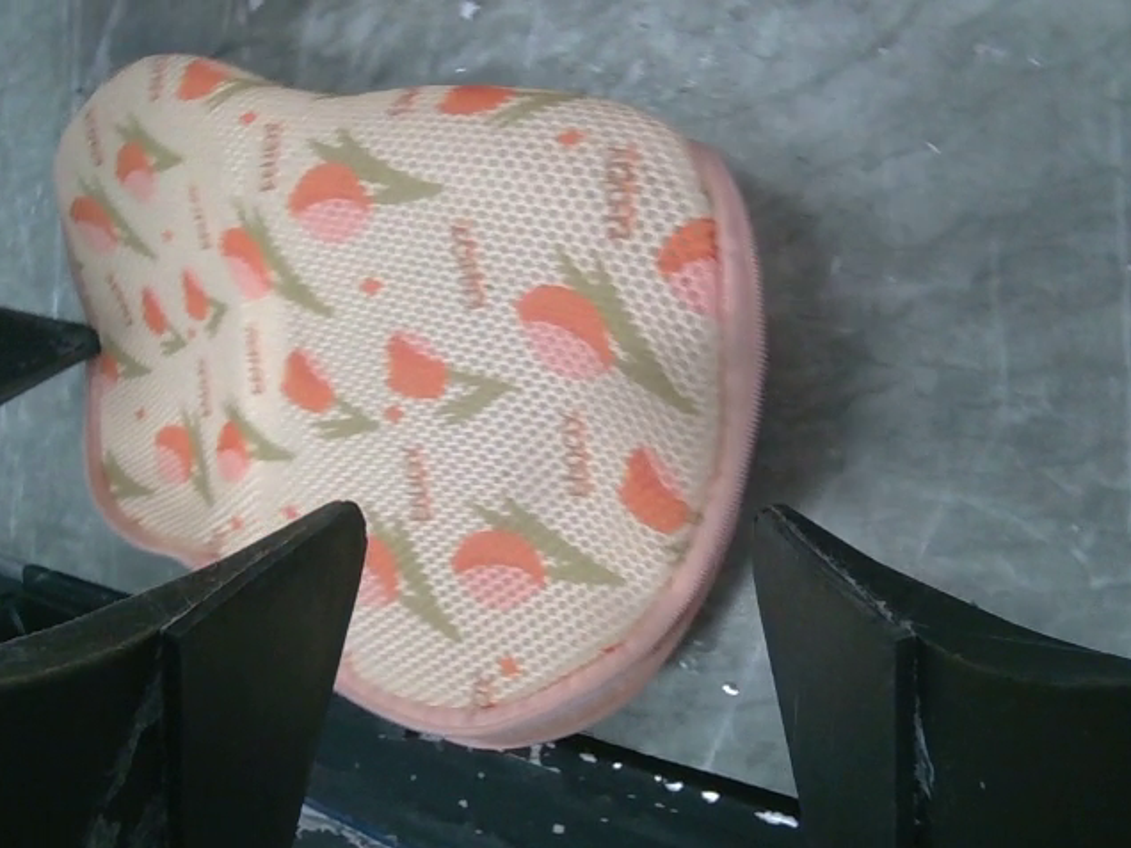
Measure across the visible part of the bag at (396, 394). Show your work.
Actual size ~ 16.6 cm
Edge pixels: (366, 707), (426, 88)
Apparent size = sqrt((426 - 366)**2 + (707 - 88)**2) = 622 px
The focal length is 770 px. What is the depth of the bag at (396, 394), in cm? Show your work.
Depth = focal length * actual size / apparent size = 770 * 16.6 / 622 = 20.5 cm
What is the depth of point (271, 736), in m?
0.107
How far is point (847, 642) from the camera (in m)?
0.096
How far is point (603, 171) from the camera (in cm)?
16.4
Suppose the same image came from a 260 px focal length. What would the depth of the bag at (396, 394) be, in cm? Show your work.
Depth = focal length * actual size / apparent size = 260 * 16.6 / 622 = 6.9 cm
